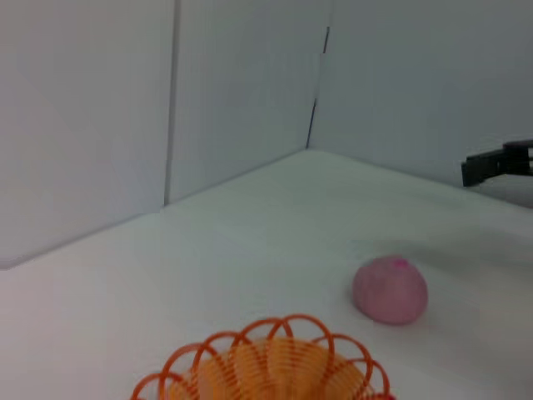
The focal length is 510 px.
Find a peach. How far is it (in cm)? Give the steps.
Location: (391, 287)
Endpoints: (351, 290), (427, 290)
Apparent size = 427 - 351 = 76 px
Physical size: about 6.5 cm
Distance = focal length * physical size / apparent size = 510 * 6.5 / 76 = 43.6 cm
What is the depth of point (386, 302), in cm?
43.7
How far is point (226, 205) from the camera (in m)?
0.640
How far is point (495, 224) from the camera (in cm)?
71.3
